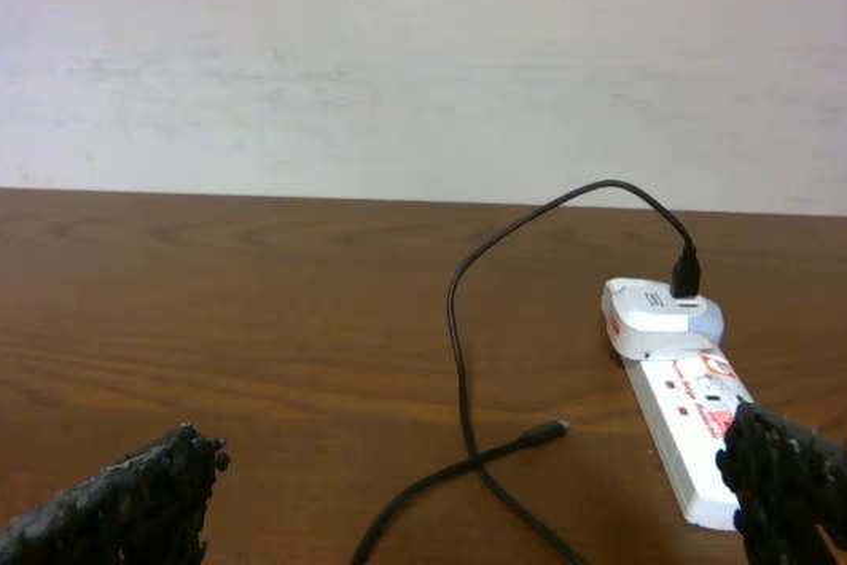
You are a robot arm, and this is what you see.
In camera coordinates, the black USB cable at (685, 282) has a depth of 337 millimetres.
